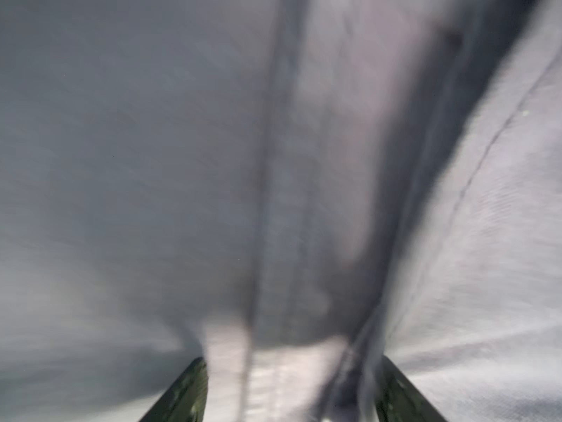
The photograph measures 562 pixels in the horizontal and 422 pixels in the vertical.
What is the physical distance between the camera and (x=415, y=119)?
0.237 feet

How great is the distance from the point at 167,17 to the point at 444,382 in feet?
0.541

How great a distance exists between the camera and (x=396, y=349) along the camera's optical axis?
0.095 m

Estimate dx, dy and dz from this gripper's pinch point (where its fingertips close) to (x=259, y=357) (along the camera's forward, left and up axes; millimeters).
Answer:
(4, 12, 0)

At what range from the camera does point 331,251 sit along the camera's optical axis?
8.7 centimetres

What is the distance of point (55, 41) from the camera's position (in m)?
0.069

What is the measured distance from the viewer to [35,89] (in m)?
0.071

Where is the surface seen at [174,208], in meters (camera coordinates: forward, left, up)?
(0.082, 0.036, 0.001)

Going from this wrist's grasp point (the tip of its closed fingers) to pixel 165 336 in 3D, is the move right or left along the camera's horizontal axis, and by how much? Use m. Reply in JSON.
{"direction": "left", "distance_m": 0.047}

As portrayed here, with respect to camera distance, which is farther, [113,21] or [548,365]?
[548,365]

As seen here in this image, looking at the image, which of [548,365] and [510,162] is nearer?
[510,162]

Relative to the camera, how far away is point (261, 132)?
0.078 metres

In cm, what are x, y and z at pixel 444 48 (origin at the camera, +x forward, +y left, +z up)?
(6.6, -4.5, 4.2)

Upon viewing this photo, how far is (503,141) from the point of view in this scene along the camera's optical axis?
2.65 inches

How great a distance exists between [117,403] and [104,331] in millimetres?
33

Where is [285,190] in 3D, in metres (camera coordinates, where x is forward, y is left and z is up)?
(0.081, -0.002, 0.006)

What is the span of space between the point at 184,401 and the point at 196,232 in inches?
1.93

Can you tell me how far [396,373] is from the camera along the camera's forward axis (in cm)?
7.5

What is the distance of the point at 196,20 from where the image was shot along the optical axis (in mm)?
71

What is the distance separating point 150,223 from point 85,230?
0.020 metres

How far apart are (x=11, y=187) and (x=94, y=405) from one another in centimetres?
8.2

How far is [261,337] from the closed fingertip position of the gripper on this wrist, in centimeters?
1.4

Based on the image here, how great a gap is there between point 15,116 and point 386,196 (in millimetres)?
114

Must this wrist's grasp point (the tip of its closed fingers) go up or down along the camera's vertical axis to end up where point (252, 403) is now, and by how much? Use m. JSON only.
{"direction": "down", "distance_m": 0.022}
